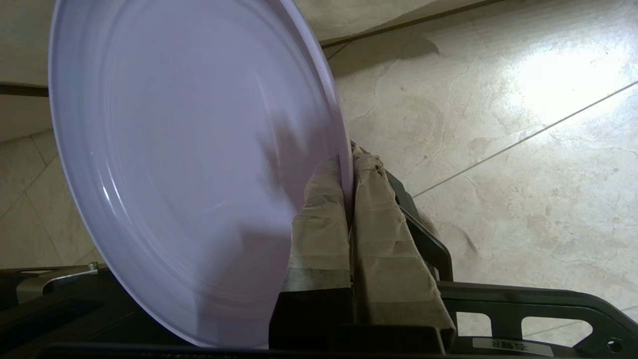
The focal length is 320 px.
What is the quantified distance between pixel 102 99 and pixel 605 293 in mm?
733

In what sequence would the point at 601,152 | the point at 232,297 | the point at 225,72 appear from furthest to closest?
the point at 601,152, the point at 232,297, the point at 225,72

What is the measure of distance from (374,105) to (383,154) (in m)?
0.10

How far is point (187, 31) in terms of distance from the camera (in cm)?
15.6

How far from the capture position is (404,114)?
2.017 feet

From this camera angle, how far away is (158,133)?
0.19 metres

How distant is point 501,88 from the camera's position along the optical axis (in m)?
0.55

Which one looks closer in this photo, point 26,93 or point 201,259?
point 201,259

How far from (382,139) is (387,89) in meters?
0.10

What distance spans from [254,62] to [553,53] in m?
0.56

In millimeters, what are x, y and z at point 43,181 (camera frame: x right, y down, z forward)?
(-994, 2, 1147)

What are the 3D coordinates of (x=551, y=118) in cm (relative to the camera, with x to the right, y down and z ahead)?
(37.9, -10.2, 52.5)

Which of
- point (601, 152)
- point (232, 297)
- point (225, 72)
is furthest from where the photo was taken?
point (601, 152)

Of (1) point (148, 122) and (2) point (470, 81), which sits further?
(2) point (470, 81)

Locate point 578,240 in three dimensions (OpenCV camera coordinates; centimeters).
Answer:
(43.3, 9.9, 53.5)

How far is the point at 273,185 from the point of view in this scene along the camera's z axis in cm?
17.2

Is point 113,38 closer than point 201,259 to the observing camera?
Yes

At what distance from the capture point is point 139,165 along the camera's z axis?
0.654 ft

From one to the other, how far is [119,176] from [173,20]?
4.06 inches

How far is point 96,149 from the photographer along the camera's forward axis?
0.637 feet

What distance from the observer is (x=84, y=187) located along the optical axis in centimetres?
19.4

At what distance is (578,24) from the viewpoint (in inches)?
19.42

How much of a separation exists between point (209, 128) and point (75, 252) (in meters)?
1.31
